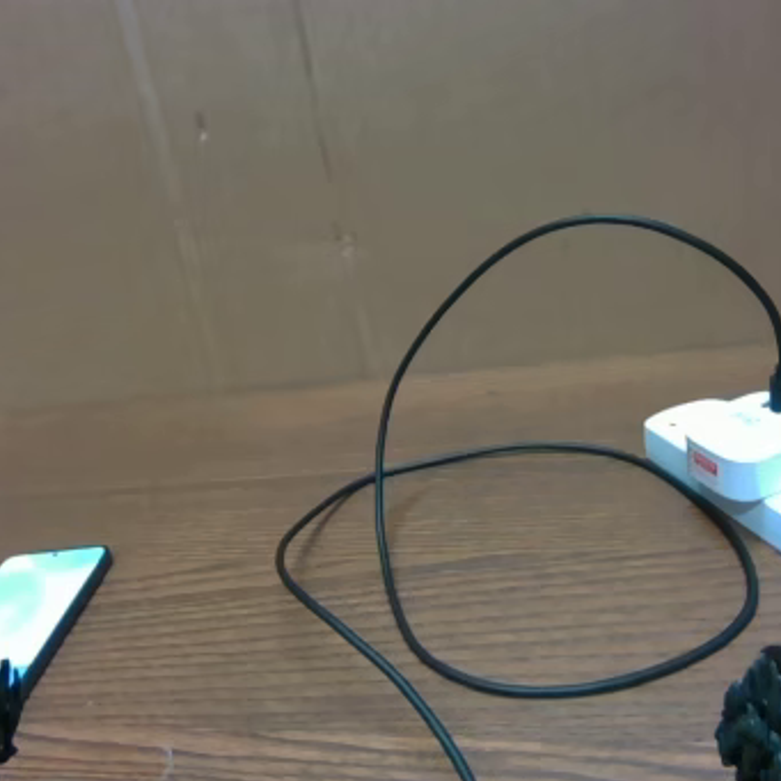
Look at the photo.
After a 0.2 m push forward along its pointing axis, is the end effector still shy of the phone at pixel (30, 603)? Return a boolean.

True

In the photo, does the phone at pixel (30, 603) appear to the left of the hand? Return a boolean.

True

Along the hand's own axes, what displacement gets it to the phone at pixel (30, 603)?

Left by 0.208 m, down by 0.209 m, forward by 0.269 m

